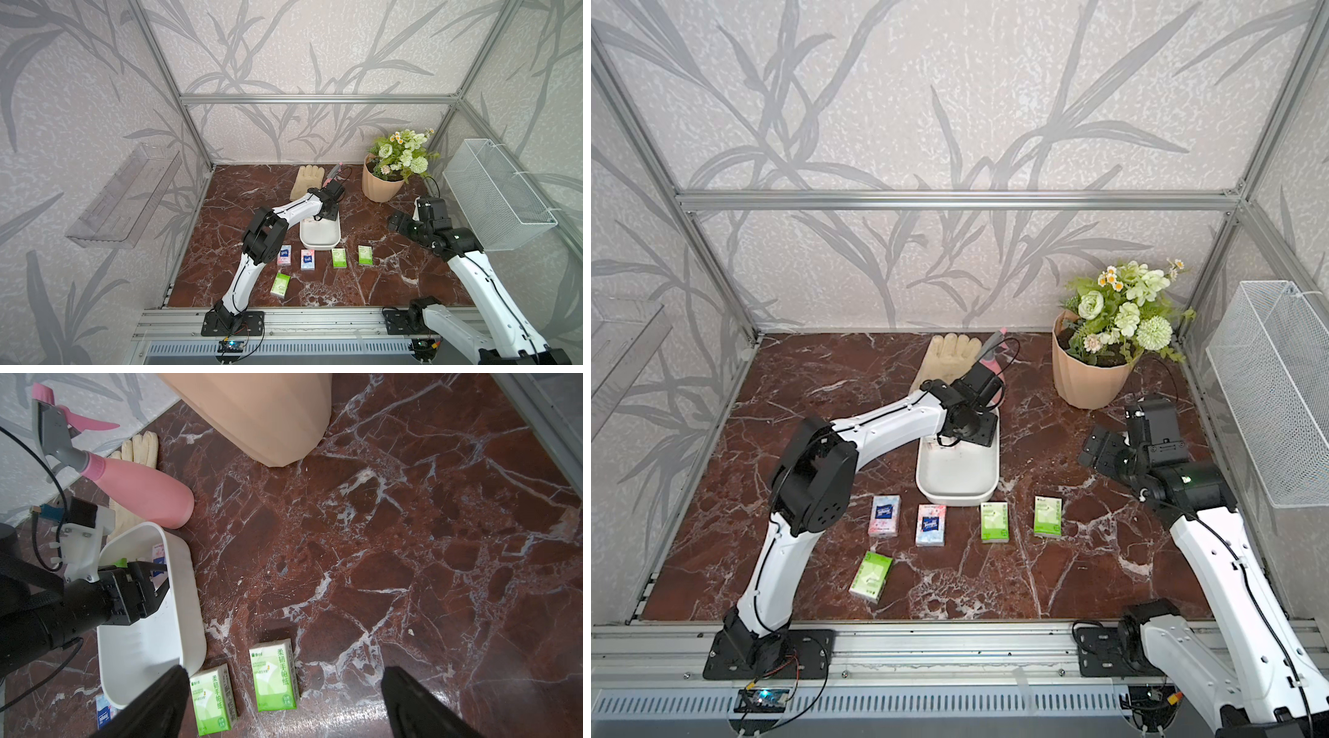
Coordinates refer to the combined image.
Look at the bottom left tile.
depth of the pink spray bottle at 142,490: 31 cm
sideways and up-down end effector shift to the pink spray bottle at 142,490: left by 22 cm, then up by 3 cm
